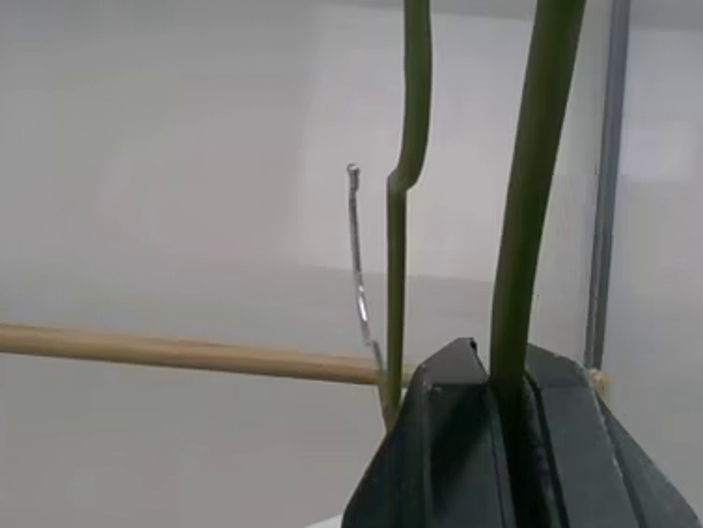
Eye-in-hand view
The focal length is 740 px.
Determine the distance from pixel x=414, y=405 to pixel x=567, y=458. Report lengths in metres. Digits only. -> 0.017
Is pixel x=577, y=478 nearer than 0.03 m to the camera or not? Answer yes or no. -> No.
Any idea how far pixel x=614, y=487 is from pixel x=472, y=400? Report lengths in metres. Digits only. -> 0.017
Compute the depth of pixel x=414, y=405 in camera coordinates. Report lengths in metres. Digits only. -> 0.077
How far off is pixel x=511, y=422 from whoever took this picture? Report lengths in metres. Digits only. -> 0.077
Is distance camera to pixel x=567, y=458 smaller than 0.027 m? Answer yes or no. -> No.
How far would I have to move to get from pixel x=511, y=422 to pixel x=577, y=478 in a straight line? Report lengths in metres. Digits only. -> 0.012
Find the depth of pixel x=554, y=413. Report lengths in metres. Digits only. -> 0.072
